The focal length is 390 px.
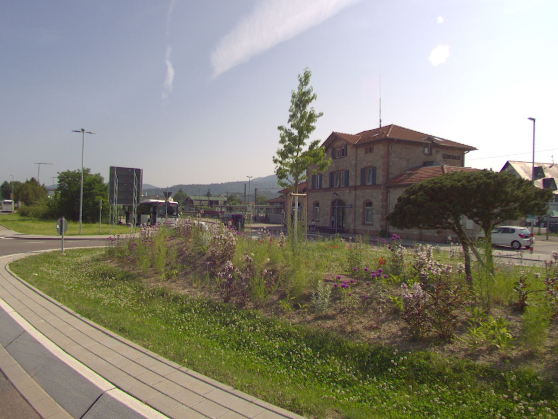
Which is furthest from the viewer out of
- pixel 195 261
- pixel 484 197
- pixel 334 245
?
pixel 334 245

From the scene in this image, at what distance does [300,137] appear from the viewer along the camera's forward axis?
48.1 feet

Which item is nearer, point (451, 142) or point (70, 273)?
point (70, 273)

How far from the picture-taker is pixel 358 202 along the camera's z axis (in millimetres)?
38901

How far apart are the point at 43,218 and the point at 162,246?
5004cm

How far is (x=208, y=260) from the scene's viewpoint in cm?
841

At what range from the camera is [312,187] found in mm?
46253

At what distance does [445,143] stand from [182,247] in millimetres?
35273

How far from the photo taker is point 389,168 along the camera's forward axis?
35515 millimetres

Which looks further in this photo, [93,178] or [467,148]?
[93,178]

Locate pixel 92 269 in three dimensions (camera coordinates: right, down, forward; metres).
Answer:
(-5.00, 1.56, 10.06)

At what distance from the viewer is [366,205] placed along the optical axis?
38.1 metres

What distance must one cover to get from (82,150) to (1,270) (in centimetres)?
2314

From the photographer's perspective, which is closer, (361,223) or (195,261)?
(195,261)

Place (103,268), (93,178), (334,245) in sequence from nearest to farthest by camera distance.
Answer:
(103,268)
(334,245)
(93,178)

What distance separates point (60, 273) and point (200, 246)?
443 cm

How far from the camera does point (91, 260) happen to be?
489 inches

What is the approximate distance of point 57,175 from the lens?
1878 inches

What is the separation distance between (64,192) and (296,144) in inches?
1682

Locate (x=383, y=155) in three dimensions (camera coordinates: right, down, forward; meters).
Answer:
(9.31, -4.71, 35.94)

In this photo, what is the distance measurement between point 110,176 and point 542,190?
3570 centimetres

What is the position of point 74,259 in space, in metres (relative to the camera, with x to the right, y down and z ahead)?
(-7.29, 1.75, 13.36)

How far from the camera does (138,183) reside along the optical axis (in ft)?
125
